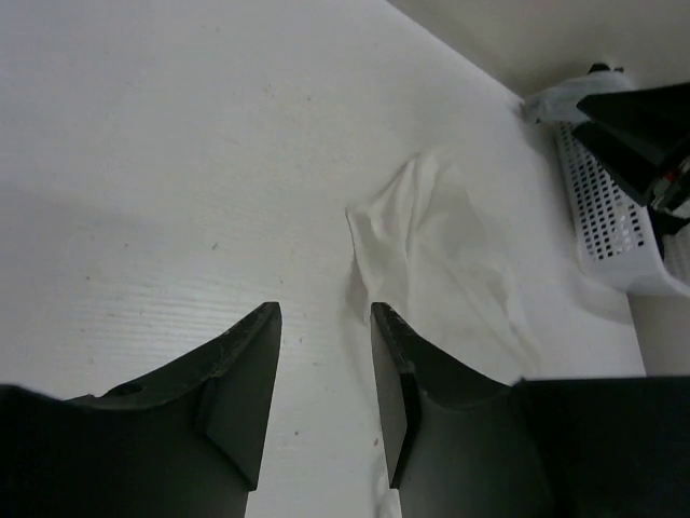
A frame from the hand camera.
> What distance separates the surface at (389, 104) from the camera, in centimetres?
44.7 cm
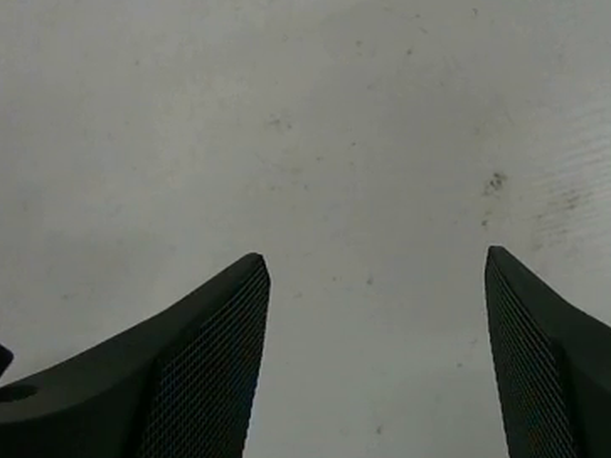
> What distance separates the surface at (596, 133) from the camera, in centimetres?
25.5 cm
